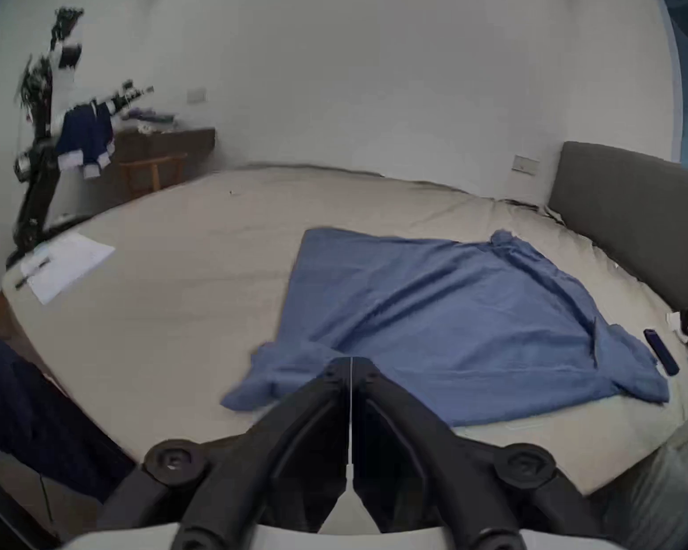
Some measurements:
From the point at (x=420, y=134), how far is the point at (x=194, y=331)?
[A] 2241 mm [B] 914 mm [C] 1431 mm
C
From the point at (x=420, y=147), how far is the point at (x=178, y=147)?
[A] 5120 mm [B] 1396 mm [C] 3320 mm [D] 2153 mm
B
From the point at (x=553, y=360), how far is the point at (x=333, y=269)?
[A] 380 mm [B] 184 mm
A
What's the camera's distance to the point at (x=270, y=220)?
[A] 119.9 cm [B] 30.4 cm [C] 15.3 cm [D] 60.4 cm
D
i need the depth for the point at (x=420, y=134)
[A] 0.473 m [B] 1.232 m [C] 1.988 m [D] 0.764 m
B
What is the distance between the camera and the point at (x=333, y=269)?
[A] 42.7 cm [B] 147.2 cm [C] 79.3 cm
A
